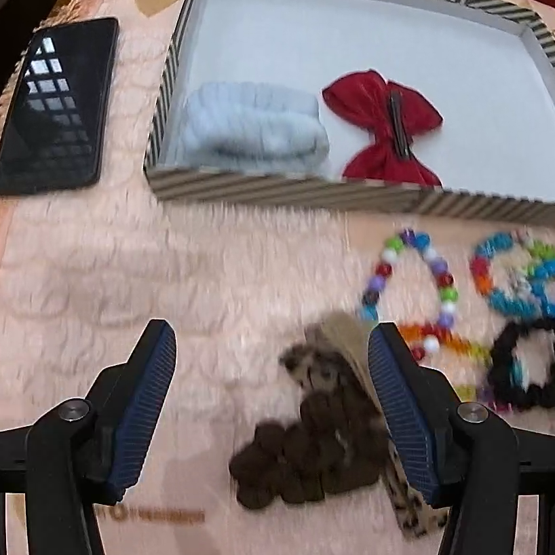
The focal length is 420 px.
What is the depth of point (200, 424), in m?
0.186
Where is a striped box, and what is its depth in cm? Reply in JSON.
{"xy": [201, 184], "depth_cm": 21.4}
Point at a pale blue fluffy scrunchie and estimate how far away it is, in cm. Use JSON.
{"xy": [239, 126], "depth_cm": 21.0}
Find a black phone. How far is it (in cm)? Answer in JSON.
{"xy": [51, 142], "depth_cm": 23.5}
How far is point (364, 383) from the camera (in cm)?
17.0
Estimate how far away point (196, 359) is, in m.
0.199
